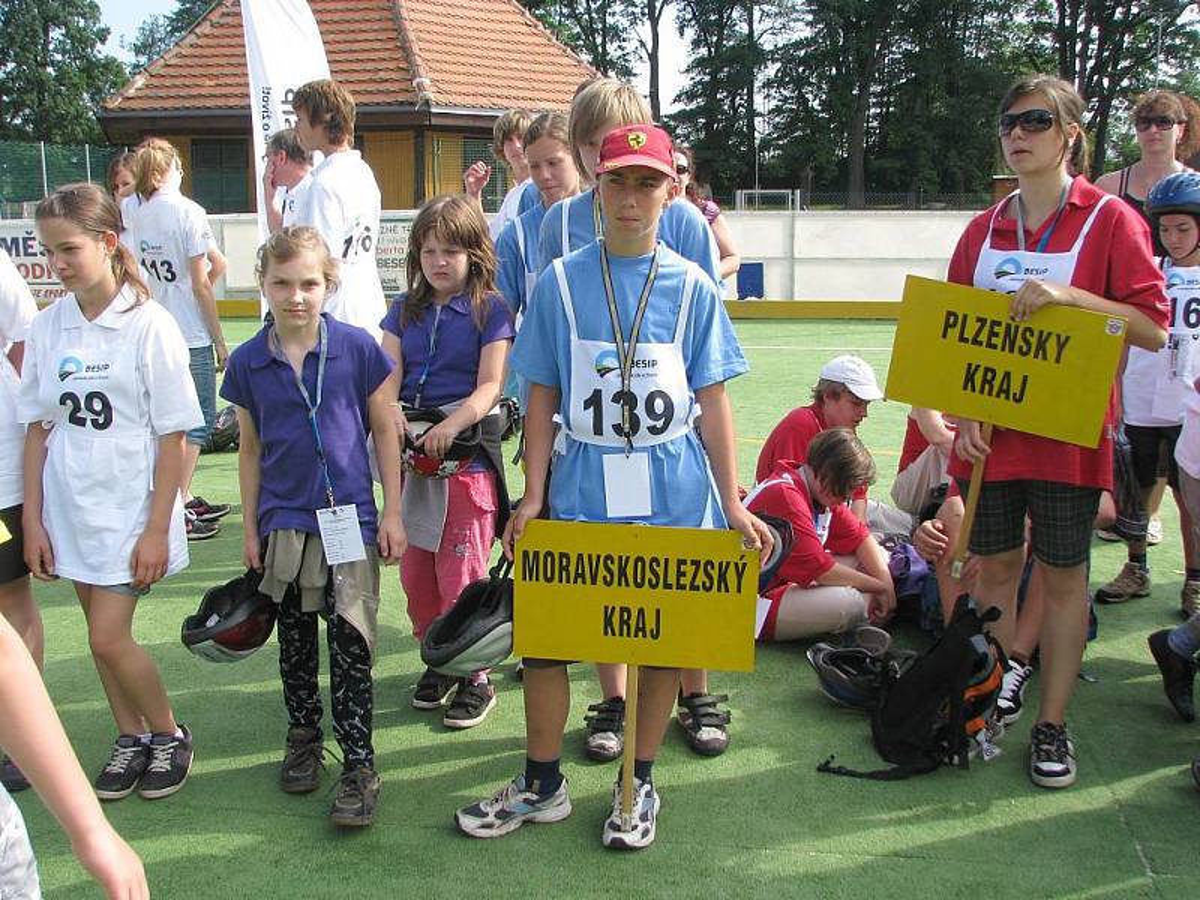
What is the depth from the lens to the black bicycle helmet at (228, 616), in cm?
336.1
